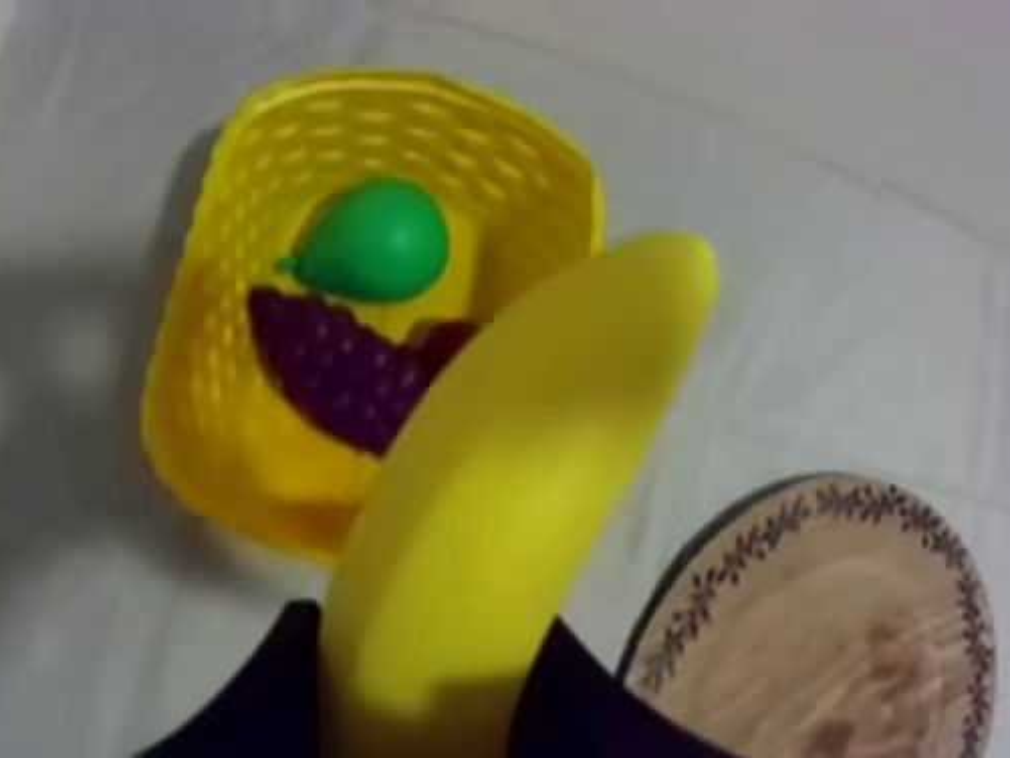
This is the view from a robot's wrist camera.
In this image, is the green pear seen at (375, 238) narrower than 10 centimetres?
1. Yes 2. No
1
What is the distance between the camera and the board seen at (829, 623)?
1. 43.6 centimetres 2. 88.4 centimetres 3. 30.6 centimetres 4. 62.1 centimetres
1
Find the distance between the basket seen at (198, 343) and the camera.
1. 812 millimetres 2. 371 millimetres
2
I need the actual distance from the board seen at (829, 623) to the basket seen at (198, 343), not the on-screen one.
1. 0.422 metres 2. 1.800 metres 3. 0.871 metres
1
